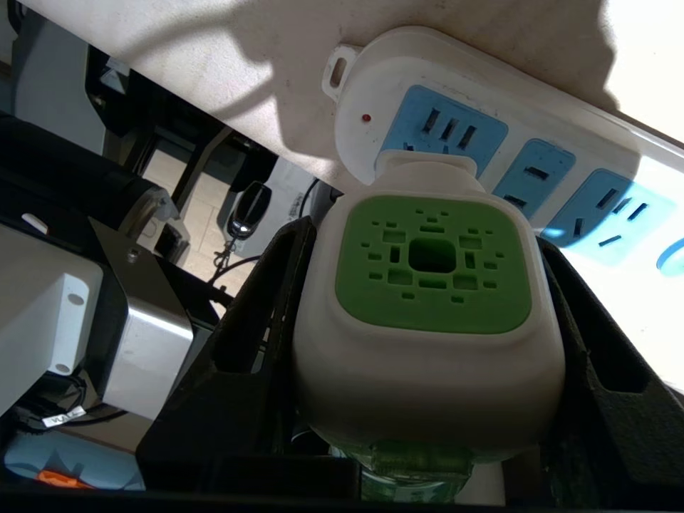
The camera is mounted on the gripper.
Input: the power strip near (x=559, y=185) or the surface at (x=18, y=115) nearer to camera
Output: the power strip near (x=559, y=185)
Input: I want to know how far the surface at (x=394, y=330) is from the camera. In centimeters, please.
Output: 7.8 cm
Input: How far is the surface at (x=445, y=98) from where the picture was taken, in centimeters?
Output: 14.7 cm
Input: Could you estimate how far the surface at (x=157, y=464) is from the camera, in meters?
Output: 0.066 m
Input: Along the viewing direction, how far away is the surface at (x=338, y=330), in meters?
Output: 0.079 m
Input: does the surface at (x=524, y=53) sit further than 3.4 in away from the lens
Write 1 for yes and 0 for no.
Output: 1
